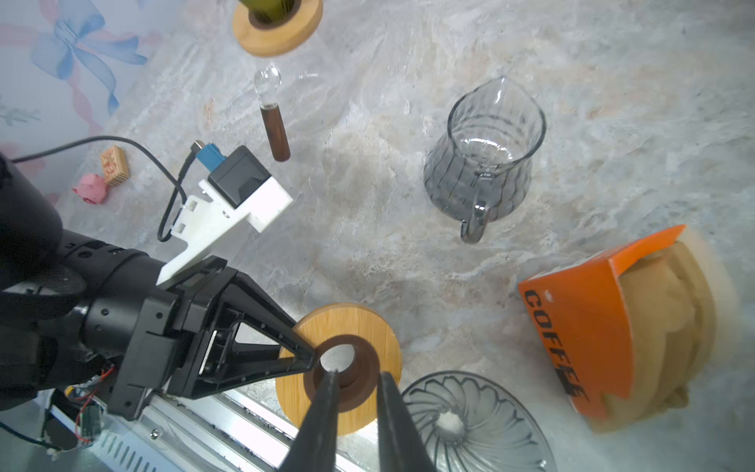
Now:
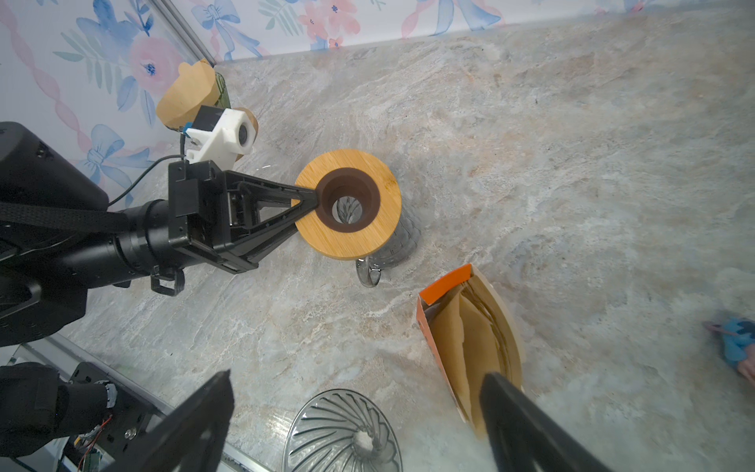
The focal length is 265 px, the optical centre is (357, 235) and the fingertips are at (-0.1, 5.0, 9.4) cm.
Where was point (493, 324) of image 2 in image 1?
[696, 309]
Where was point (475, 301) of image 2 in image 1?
[678, 277]
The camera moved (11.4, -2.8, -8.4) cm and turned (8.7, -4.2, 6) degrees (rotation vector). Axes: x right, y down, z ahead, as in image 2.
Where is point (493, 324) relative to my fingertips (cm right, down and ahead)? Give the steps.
Same point in image 1: (696, 309)
Lens distortion: small
Corrected for the turn = (696, 309) rotated by (-8.7, 4.2, -6) degrees = (782, 322)
Shift in x = 782 - 493 = 289 px
Pixels from centre = 782 - 357 = 425 px
Depth = (focal length * move right - pixels from centre * move ahead) / shift = (265 * 11.4 - 425 * (-8.4)) / 289 = (3021 - (-3570)) / 289 = 6591 / 289 = 22.8 cm
Right of the camera ≈ 11.7 cm
Down from the camera ≈ 7.2 cm
Offset = (right, down, depth) - fingertips = (11.7, 7.2, 22.8) - (-0.1, 5.0, 9.4) = (11.8, 2.2, 13.4) cm
Between the fingers? no
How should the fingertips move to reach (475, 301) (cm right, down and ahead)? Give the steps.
Same point in image 1: (678, 277)
Lens distortion: small
Corrected for the turn = (678, 277) rotated by (-8.7, 4.2, -6) degrees = (747, 286)
Shift in x = 747 - 475 = 272 px
Pixels from centre = 747 - 357 = 390 px
Depth = (focal length * move right - pixels from centre * move ahead) / shift = (265 * 11.4 - 390 * (-8.4)) / 272 = (3021 - (-3276)) / 272 = 6297 / 272 = 23.2 cm
Right of the camera ≈ 10.3 cm
Down from the camera ≈ 5.5 cm
Offset = (right, down, depth) - fingertips = (10.3, 5.5, 23.2) - (-0.1, 5.0, 9.4) = (10.4, 0.5, 13.8) cm
Between the fingers? no
